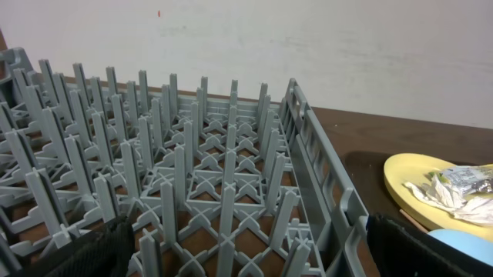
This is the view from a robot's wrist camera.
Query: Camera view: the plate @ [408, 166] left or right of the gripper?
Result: right
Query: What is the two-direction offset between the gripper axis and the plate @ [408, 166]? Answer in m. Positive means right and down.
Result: (0.274, 0.156)
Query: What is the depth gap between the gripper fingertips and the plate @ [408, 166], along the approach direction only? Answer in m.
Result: 0.291
